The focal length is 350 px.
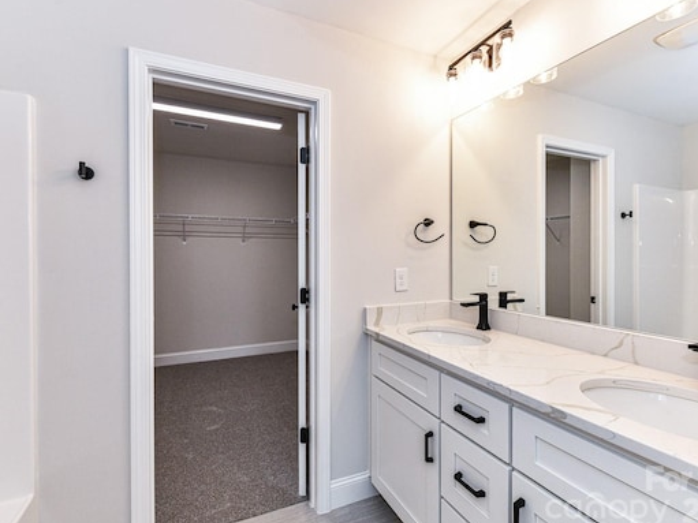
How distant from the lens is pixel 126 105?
1423mm

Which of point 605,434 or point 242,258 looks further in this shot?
point 242,258

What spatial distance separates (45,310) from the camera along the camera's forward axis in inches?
53.0

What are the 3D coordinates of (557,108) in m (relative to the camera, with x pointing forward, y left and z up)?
(1.58, -0.96, 0.70)

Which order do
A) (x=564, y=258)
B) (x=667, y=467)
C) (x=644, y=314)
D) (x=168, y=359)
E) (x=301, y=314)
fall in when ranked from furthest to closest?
(x=168, y=359) → (x=301, y=314) → (x=564, y=258) → (x=644, y=314) → (x=667, y=467)

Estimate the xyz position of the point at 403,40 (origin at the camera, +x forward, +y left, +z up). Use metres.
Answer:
(1.91, -0.30, 1.23)

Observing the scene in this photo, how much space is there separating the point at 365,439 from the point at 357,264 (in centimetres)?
96

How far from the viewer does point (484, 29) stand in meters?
1.81

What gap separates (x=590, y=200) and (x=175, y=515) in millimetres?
2468

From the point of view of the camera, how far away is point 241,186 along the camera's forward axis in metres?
4.48

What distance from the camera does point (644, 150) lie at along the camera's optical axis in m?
1.30

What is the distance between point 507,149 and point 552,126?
270 millimetres

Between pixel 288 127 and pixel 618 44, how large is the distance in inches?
99.5

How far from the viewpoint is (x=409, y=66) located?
1.99m

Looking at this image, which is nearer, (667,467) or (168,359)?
(667,467)

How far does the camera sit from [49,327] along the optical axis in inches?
53.3

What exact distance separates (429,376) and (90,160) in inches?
63.2

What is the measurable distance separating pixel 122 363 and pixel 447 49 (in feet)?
7.56

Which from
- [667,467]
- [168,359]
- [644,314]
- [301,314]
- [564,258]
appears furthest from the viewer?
[168,359]

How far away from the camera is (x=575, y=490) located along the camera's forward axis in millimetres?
869

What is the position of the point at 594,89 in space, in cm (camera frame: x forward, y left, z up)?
(144, -103, 72)

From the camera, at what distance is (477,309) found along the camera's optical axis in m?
1.98

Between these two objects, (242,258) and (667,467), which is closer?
(667,467)
